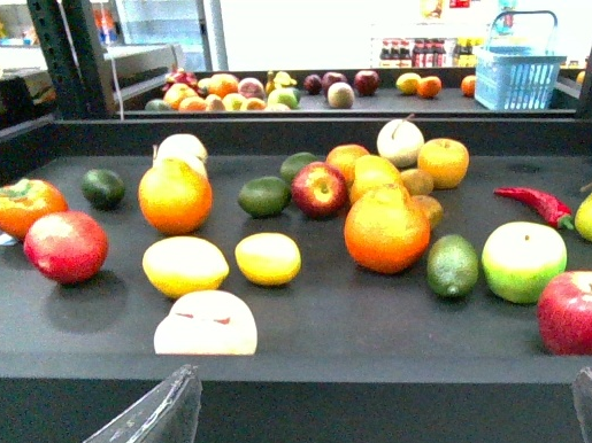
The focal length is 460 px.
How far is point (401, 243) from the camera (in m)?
0.533
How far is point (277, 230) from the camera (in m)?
0.662
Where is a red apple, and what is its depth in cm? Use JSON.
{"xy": [590, 310], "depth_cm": 37.6}
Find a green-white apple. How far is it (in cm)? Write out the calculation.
Pixel: (523, 255)
Edge pixels: (482, 262), (566, 262)
Size in pixels = 566 - 482 = 84 px
Physical size ≈ 8.7 cm
Distance = focal length * physical size / size in pixels = 460 * 8.7 / 84 = 47.6 cm
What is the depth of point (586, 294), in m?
0.386
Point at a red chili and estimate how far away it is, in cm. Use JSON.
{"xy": [556, 212], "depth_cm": 67.7}
